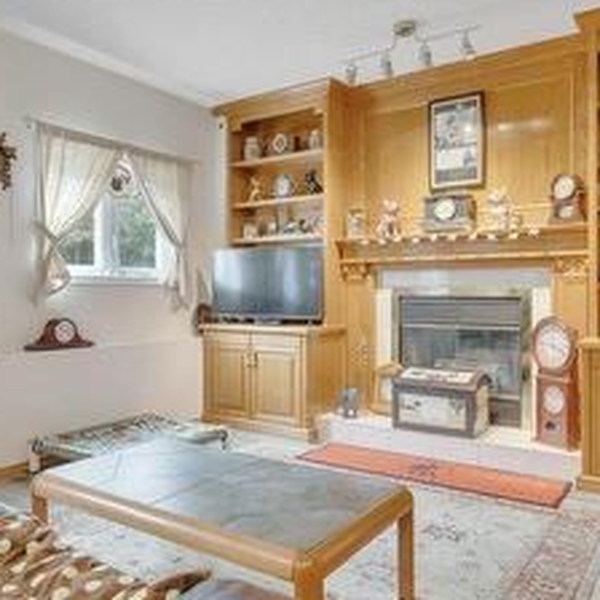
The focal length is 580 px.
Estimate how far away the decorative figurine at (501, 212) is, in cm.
375.3
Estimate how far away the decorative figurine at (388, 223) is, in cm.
417.4
